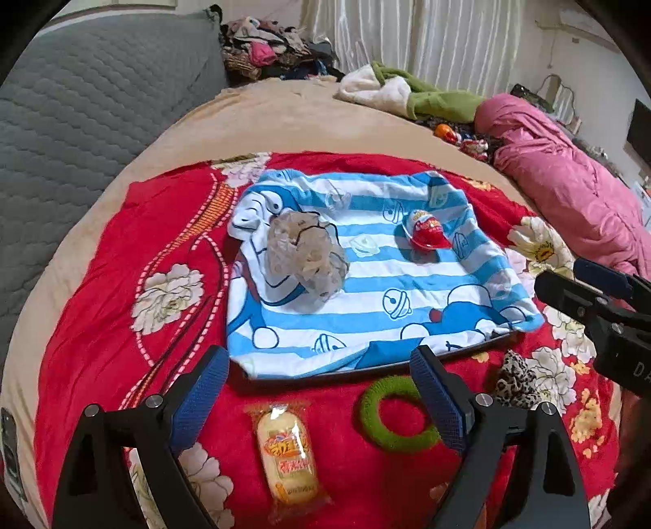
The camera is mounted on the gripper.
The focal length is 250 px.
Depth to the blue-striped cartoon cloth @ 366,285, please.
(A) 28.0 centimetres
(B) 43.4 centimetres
A
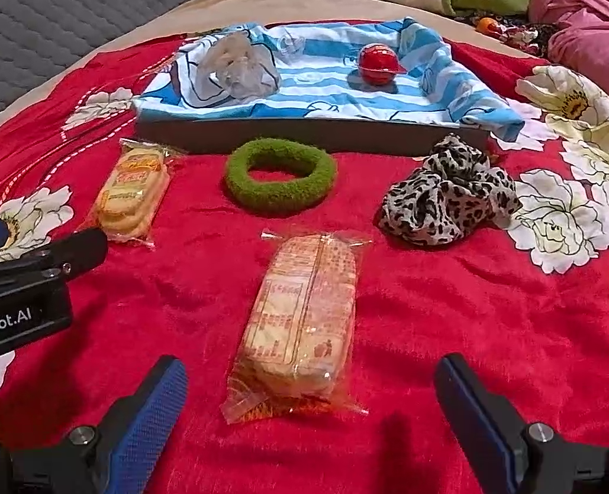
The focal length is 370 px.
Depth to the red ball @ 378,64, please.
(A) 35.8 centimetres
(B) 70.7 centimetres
A
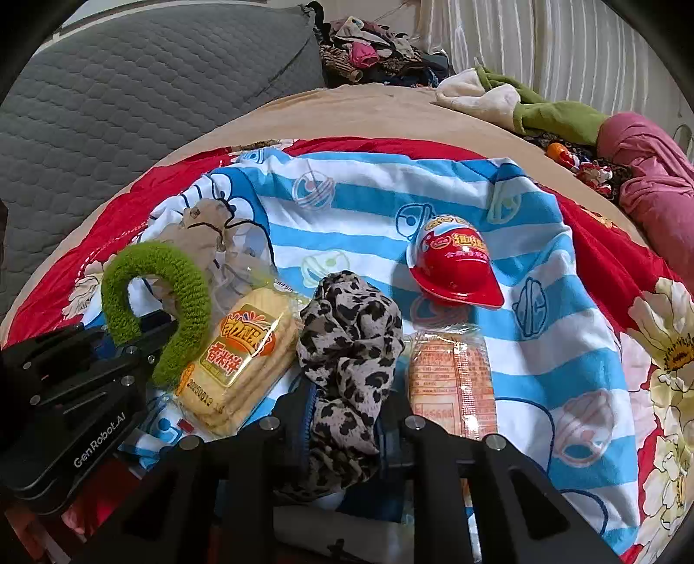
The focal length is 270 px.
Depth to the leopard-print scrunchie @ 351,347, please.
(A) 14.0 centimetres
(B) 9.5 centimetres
B
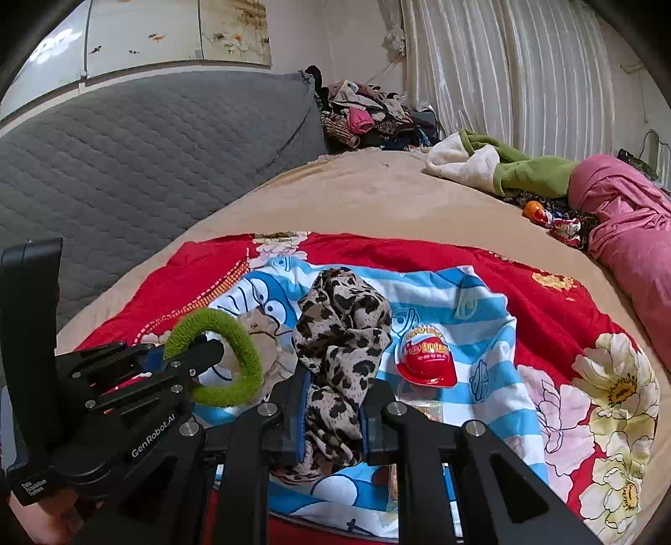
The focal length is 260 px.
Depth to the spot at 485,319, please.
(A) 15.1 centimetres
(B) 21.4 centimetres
B
